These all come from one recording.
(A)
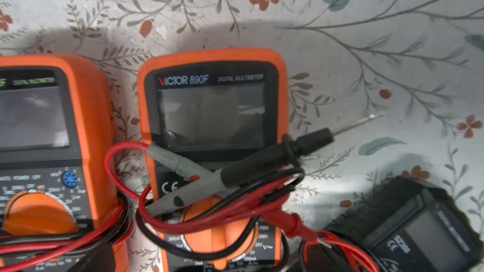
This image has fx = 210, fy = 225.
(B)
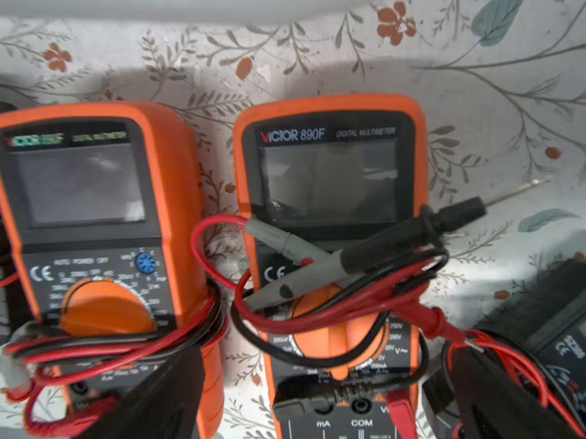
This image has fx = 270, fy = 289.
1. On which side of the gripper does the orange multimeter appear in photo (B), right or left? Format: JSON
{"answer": "left"}
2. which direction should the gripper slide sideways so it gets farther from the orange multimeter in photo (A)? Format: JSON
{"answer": "right"}
